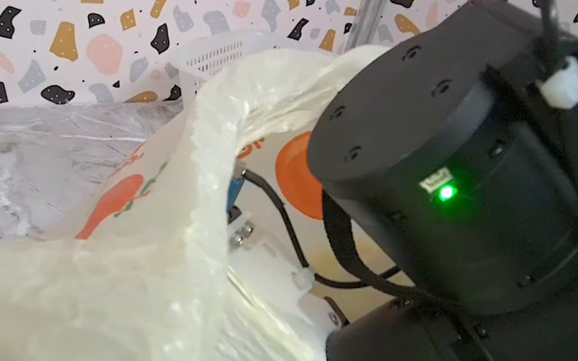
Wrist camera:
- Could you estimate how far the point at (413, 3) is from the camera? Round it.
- Approx. 90 cm
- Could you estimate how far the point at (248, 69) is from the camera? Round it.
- Approx. 17 cm
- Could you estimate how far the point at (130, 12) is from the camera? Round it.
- Approx. 65 cm
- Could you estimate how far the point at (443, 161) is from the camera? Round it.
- Approx. 13 cm
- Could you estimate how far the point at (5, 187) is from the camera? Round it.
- Approx. 44 cm
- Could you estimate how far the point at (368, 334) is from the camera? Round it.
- Approx. 20 cm
